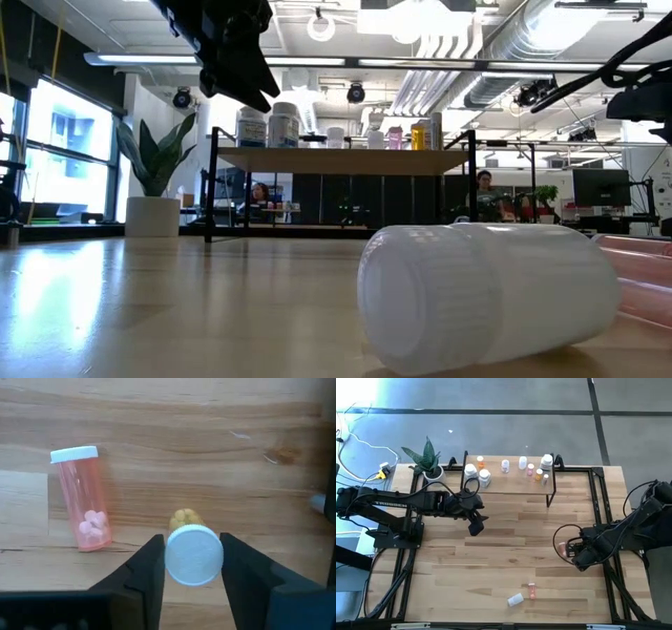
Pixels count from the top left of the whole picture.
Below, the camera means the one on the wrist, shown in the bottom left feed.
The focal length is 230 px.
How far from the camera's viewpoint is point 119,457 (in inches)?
6.15

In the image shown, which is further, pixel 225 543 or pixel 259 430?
pixel 259 430

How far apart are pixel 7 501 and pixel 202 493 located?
0.457 feet

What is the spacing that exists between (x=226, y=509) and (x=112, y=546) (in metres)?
0.09

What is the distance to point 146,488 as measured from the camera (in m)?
0.16

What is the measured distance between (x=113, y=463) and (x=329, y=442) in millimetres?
148

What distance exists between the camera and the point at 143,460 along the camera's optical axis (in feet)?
0.51

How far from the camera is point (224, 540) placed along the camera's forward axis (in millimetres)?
98

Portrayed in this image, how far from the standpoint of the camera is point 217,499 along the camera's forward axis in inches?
6.26

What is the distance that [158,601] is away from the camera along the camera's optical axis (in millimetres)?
84

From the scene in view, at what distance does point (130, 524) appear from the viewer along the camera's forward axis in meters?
0.16

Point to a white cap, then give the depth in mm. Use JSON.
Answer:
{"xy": [193, 556], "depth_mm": 94}

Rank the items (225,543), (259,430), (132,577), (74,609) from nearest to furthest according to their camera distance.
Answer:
(74,609)
(132,577)
(225,543)
(259,430)

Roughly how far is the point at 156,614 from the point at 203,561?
0.092 feet

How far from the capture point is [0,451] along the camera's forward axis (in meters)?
0.16

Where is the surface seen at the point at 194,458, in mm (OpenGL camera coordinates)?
(18, 31, -155)

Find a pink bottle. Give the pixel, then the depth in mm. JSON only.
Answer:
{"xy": [84, 498], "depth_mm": 162}

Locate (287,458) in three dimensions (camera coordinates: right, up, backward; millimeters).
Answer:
(82, 31, -153)
